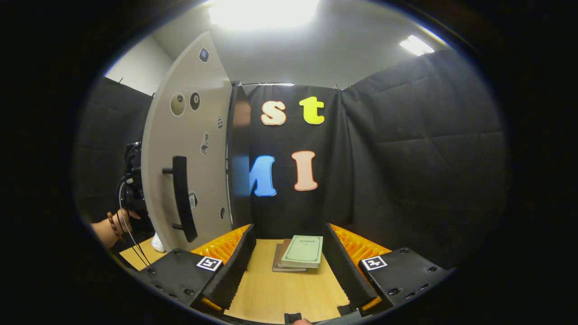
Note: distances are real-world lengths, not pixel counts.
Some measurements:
Distance between point (394, 149) and point (273, 109) please
approximately 85.7 cm
Tell me the distance from the camera to point (319, 228).
approximately 94.4 cm
Out of point (233, 141) and point (394, 149), which one is the farther away?
point (394, 149)
how far apart point (319, 228) and point (375, 88)
approximately 113.8 cm
What is the distance between the camera and point (273, 109)?
approximately 100.6 cm
What's the range from the camera to point (281, 67)?
approximately 106.4 cm
So how far away from us is point (252, 167) in this picture?
approximately 94.0 cm
Tell me how far it is between point (252, 167) and point (233, 141).
approximately 50.4 cm
